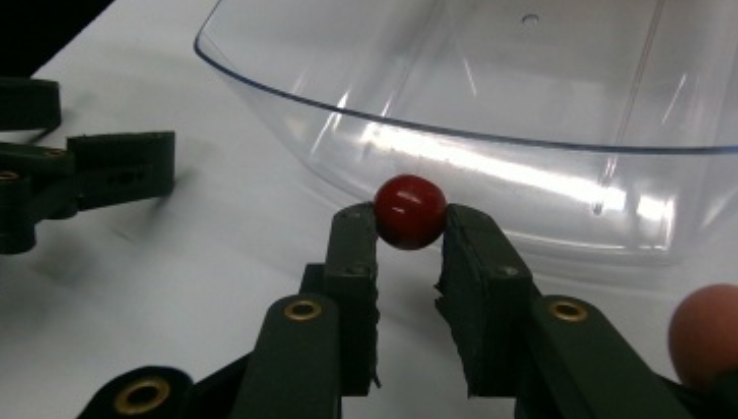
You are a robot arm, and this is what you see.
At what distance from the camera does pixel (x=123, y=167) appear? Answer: 15.3cm
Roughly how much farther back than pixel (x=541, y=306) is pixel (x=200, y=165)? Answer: 11.4cm
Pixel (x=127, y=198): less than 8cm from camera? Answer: No
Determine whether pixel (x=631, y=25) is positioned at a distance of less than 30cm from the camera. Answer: Yes
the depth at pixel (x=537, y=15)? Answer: 17.4cm
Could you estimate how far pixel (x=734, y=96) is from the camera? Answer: 13.2cm
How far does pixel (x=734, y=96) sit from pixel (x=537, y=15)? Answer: 7.4cm
